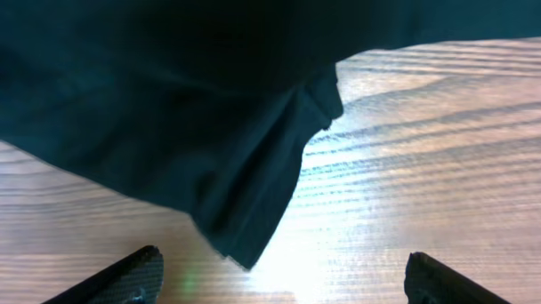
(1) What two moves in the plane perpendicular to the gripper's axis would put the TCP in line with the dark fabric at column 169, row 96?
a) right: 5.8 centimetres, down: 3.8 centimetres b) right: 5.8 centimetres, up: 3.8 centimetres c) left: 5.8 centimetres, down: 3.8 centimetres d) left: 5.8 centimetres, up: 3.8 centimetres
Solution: d
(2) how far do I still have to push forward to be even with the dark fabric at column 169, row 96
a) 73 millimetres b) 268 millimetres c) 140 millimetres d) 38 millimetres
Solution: a
